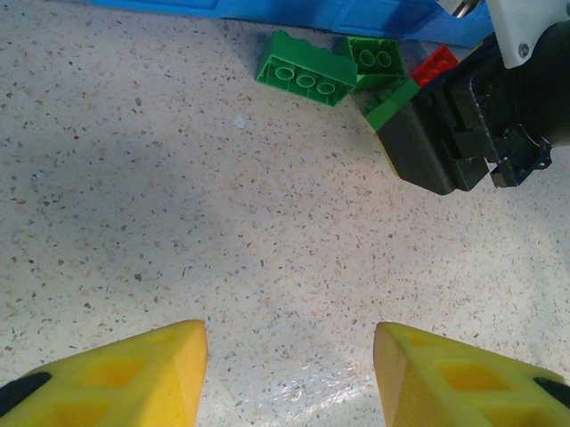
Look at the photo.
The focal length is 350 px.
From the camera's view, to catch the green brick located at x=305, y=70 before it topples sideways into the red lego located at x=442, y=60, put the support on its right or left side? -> right
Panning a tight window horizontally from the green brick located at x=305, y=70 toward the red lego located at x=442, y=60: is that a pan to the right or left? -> right
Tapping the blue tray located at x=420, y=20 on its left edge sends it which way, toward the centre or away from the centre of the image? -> away from the centre
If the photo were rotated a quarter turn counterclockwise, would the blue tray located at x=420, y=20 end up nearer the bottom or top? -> top
